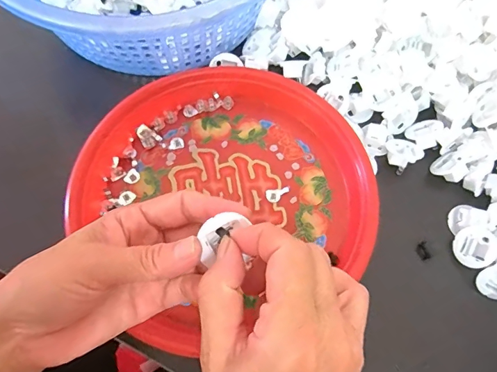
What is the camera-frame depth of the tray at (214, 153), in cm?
34.5
